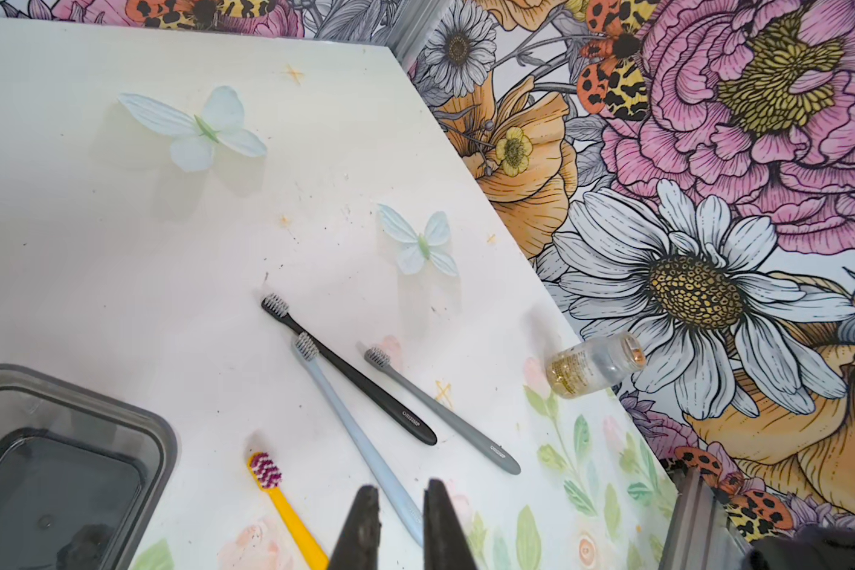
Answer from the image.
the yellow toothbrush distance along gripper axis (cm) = 12
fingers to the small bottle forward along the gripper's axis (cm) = 29
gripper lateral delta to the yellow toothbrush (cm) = left: 9
